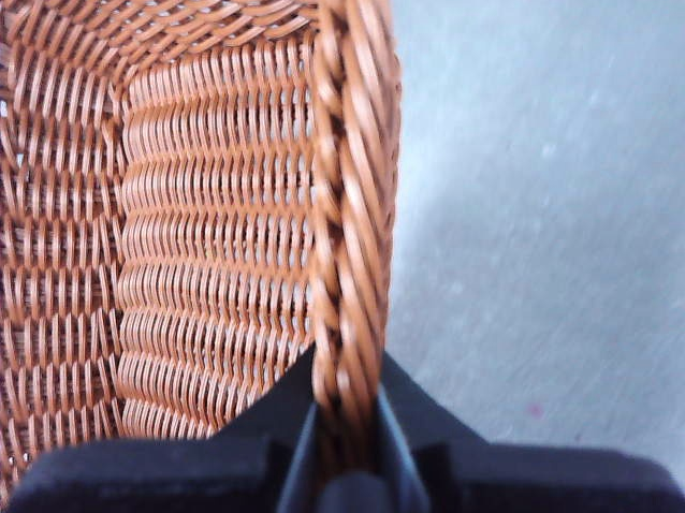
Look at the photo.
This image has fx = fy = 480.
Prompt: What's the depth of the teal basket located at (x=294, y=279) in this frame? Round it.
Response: I can't spot any teal basket.

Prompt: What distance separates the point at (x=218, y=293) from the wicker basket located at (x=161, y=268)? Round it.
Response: approximately 4cm

